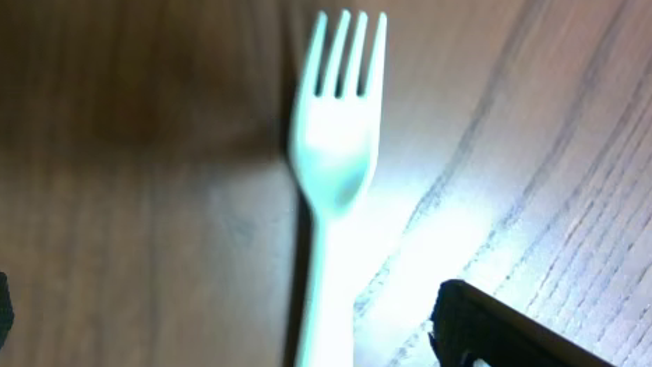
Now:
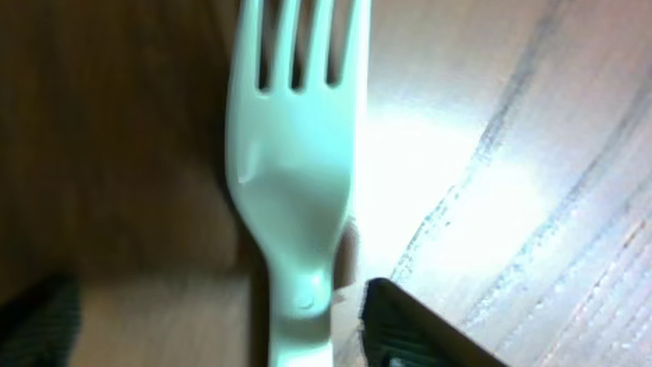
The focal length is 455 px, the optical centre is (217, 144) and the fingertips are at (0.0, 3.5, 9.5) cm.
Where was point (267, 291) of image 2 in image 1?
[309, 233]
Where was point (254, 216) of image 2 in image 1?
[305, 175]
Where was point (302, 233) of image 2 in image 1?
[333, 195]
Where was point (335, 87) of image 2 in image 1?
[362, 97]
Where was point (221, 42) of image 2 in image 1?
[293, 69]
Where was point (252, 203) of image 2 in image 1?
[304, 165]
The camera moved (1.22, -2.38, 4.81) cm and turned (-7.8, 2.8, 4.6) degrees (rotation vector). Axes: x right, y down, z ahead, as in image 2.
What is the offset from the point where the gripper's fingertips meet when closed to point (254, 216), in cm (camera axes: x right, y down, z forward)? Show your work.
Same point in image 1: (305, 175)
Lens distortion: small
Without the rotation = (305, 175) rotated by (7.8, -2.8, -4.6) degrees = (282, 107)
Parallax in y = 107 - 216 = -109 px
Pixels from centre = 107 - 144 = -37 px
Depth = (focal length * move down - pixels from centre * move ahead) / parallax = (455 * (-2.38) - (-37) * 4.81) / (-109) = (-1082.9 - (-177.97)) / (-109) = -904.93 / (-109) = 8.3 cm
Right of the camera = (x - centre x) * depth / focal length = (254 - 217) * 8.3 / 455 = 0.7 cm
Down from the camera = (y - centre y) * depth / focal length = (216 - 144) * 8.3 / 455 = 1.3 cm
Offset = (right, down, depth) - fingertips = (0.7, 1.3, 8.3) - (0.0, 3.5, 9.5) = (0.7, -2.2, -1.2) cm
Would the fingertips close on that exact spot? no
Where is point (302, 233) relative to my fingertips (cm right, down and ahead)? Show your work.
Same point in image 1: (333, 195)
Lens distortion: small
Without the rotation = (333, 195) rotated by (7.8, -2.8, -4.6) degrees = (310, 124)
Parallax in y = 124 - 233 = -109 px
Pixels from centre = 124 - 144 = -20 px
Depth = (focal length * move down - pixels from centre * move ahead) / parallax = (455 * (-2.38) - (-20) * 4.81) / (-109) = (-1082.9 - (-96.2)) / (-109) = -986.7 / (-109) = 9.1 cm
Right of the camera = (x - centre x) * depth / focal length = (302 - 217) * 9.1 / 455 = 1.7 cm
Down from the camera = (y - centre y) * depth / focal length = (233 - 144) * 9.1 / 455 = 1.8 cm
Offset = (right, down, depth) - fingertips = (1.7, 1.8, 9.1) - (0.0, 3.5, 9.5) = (1.7, -1.7, -0.4) cm
Would the fingertips close on that exact spot? maybe
